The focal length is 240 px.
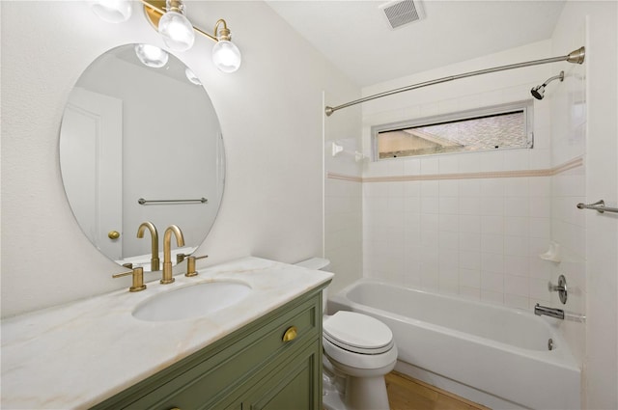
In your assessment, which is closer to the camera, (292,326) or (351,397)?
(292,326)

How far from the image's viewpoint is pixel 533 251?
6.30 ft

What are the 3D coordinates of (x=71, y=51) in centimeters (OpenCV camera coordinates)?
(-78, -51, 80)

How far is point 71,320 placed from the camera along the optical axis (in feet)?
2.18

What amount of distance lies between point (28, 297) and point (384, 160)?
2589 mm

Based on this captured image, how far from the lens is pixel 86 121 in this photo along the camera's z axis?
0.84 meters

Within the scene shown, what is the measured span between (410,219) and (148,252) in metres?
2.22

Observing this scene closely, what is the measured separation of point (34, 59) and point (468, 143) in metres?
2.73

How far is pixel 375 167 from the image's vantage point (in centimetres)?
263

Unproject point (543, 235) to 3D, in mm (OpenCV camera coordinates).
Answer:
(1810, 239, 1883)

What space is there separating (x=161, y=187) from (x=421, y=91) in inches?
94.3

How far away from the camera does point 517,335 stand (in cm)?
185

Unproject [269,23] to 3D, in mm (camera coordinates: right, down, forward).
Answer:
(-251, -1165, 1563)

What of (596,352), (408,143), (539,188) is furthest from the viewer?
(408,143)

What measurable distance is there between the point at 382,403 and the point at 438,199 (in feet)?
5.57

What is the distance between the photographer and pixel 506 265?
2012mm

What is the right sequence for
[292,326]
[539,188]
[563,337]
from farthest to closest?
[539,188] → [563,337] → [292,326]

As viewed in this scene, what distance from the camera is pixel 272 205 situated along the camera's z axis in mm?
1566

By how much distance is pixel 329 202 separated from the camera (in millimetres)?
2133

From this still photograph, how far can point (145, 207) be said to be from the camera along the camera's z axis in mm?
991

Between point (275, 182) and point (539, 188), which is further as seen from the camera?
point (539, 188)

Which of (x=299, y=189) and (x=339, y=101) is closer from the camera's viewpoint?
(x=299, y=189)

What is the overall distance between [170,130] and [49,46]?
41 cm
